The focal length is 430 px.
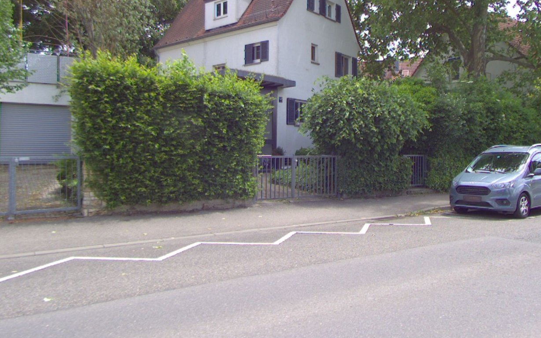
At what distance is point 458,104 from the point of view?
1422 centimetres

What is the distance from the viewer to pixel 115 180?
907 centimetres

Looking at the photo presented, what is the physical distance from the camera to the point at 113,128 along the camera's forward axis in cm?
890

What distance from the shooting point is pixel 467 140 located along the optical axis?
1528cm

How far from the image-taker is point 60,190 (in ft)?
36.3

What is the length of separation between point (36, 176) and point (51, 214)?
19.9 feet

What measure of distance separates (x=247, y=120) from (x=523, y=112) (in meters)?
12.1

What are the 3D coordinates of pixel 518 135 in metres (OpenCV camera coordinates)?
(9.60, -1.28, 16.75)

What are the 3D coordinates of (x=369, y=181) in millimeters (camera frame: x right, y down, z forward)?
(2959, 347, 12957)

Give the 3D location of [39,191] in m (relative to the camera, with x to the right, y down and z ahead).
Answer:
(-5.96, 0.57, 11.26)

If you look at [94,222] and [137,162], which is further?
[137,162]

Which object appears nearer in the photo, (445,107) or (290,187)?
(290,187)

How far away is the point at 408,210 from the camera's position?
11.2 metres

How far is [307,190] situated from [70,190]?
19.5ft

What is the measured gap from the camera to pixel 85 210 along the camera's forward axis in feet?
29.0

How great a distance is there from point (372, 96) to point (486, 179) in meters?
3.70

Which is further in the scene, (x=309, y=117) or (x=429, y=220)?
(x=309, y=117)

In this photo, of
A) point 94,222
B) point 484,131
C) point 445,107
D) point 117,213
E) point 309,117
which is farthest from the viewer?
point 484,131

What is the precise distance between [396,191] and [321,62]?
10.7 m

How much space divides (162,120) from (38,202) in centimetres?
354

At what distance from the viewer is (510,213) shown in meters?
10.4

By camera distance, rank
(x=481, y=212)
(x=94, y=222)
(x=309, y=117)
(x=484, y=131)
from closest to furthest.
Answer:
(x=94, y=222) < (x=481, y=212) < (x=309, y=117) < (x=484, y=131)

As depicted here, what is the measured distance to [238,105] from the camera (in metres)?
10.2
